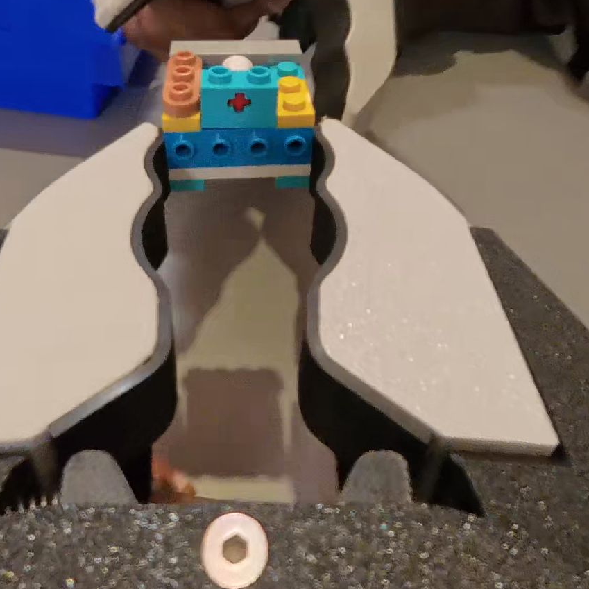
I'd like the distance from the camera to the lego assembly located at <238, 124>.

about 11.0 centimetres

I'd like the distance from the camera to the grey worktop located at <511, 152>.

about 31.7 centimetres

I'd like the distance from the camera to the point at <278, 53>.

about 12.3 centimetres

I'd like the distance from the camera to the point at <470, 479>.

about 6.7 centimetres

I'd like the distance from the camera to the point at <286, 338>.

about 22.3 centimetres

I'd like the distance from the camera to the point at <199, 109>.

about 10.9 centimetres

